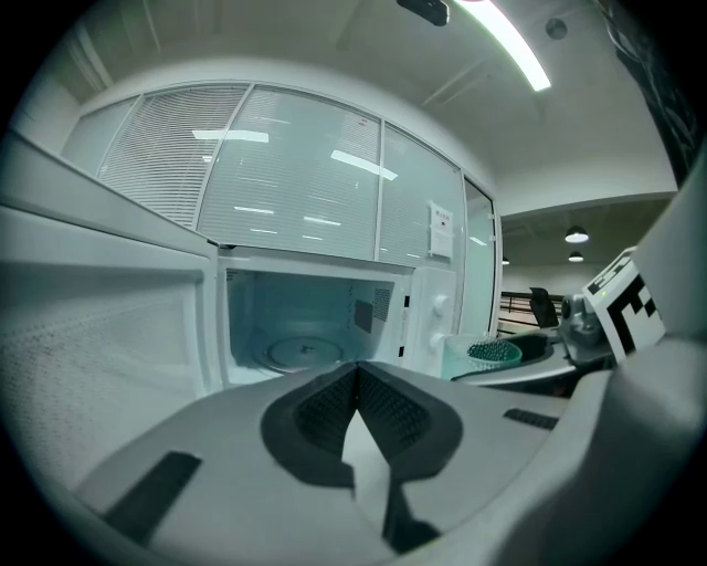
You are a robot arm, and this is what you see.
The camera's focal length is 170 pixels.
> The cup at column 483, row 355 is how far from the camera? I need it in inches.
6.1 in
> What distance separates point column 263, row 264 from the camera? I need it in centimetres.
22.1 cm
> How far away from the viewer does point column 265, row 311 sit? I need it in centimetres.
45.0 cm
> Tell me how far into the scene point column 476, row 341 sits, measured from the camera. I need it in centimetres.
16.5 cm
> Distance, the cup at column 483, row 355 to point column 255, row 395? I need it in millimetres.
216 mm
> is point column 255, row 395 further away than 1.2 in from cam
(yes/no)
yes
